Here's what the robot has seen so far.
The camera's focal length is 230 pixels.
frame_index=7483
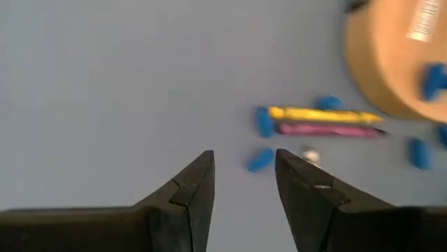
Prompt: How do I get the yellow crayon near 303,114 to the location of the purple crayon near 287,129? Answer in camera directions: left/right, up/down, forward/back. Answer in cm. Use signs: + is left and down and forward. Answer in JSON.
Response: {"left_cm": 1.1, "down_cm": 1.1, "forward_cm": 0.2}

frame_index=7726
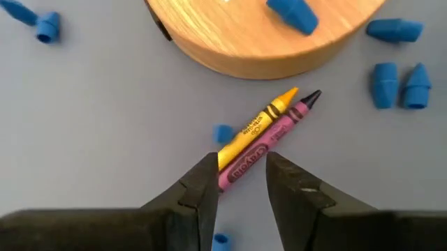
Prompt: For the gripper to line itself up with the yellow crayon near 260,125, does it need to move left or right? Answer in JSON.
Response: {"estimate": "right"}

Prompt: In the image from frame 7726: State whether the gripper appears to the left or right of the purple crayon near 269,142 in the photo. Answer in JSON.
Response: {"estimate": "left"}

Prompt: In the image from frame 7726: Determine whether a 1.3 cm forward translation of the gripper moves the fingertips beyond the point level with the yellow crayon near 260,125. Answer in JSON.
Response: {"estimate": false}

